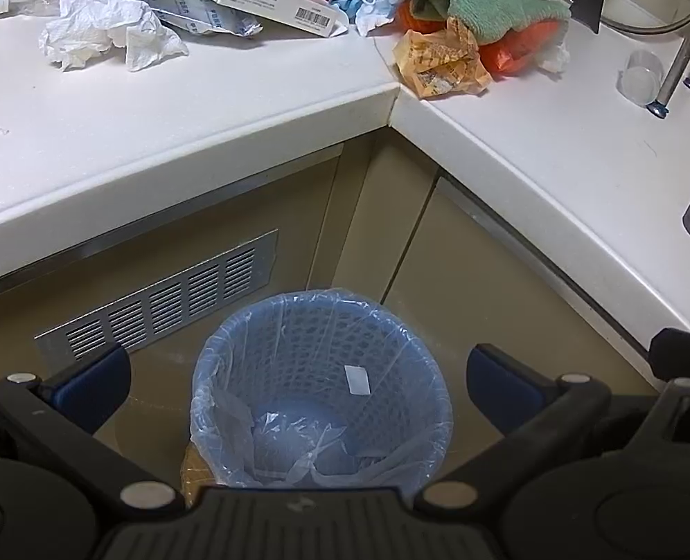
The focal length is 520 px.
Is it the surface at (80, 270) or the surface at (589, 119) that's closer to the camera? Reply in plain English. -> Closer: the surface at (80, 270)
What's the depth to the surface at (19, 7), in cm? Reply in plain English. -> Looks like 35.6 centimetres.
Relative to the camera, is the surface at (463, 480) farther off than the surface at (685, 263)? Write 1 for yes and 0 for no. -> 0
Compare the depth of the surface at (278, 197) and the surface at (176, 17); which is closer to the camera? Reply in plain English. -> The surface at (176, 17).
